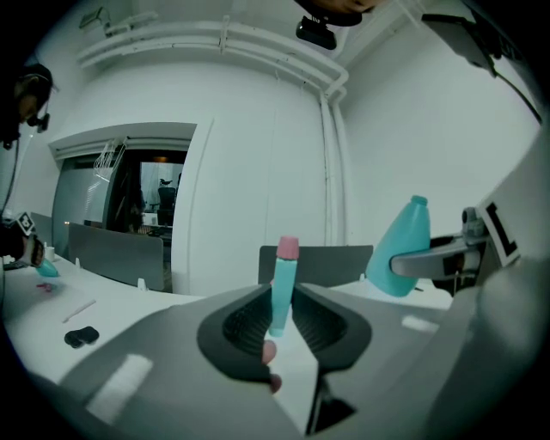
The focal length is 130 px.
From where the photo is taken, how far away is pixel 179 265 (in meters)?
0.719

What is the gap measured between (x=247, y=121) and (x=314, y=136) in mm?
723

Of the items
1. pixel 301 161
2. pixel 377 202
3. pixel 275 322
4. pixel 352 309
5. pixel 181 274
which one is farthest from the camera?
pixel 301 161

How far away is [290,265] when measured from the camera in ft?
0.318

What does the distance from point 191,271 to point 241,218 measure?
502 mm

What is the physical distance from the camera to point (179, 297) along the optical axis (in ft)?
1.487

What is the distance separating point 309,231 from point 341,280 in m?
0.446

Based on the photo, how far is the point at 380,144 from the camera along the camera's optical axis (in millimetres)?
885

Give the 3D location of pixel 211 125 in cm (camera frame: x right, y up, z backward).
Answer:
(-57.1, 82.6, -92.6)

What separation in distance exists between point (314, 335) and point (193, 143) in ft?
4.170

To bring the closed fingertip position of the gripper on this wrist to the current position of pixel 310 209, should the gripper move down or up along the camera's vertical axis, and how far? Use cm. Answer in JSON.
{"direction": "up", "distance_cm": 13.9}

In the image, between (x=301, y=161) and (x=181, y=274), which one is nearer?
(x=181, y=274)

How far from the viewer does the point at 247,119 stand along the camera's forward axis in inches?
40.59

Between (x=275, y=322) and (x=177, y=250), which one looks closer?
(x=275, y=322)

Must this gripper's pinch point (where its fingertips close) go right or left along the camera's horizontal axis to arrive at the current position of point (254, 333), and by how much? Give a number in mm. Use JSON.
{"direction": "left", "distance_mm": 24}

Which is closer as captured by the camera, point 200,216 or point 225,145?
point 200,216

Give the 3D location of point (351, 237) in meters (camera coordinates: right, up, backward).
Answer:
(0.646, -0.158, -1.031)

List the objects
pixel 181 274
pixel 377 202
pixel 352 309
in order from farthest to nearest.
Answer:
pixel 377 202
pixel 181 274
pixel 352 309

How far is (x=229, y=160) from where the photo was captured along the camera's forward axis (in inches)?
36.33

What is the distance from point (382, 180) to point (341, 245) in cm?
66.1

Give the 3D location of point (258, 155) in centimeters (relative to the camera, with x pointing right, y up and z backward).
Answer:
(-15.1, 52.1, -99.5)

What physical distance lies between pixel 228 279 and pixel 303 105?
205.7cm

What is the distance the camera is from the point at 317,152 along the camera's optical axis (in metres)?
1.218

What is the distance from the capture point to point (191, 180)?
817 millimetres

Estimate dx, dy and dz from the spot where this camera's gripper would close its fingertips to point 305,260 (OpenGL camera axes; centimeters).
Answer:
(14.7, -17.0, -56.2)

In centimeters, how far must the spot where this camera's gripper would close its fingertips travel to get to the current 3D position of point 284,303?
2.2

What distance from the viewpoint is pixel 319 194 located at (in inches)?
44.29
